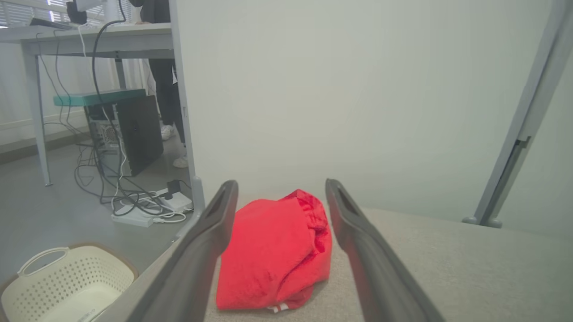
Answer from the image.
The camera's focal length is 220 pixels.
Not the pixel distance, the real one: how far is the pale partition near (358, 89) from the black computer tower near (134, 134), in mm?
My estimate is 1386 millimetres.
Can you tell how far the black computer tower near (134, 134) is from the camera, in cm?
Maybe 138.1 centimetres.
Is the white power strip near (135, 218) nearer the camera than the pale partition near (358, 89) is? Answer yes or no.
No
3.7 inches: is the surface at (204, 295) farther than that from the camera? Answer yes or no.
No
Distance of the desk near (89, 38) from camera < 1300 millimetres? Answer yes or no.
Yes
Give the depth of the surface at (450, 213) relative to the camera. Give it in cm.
Roughly 66.4 centimetres from the viewpoint.
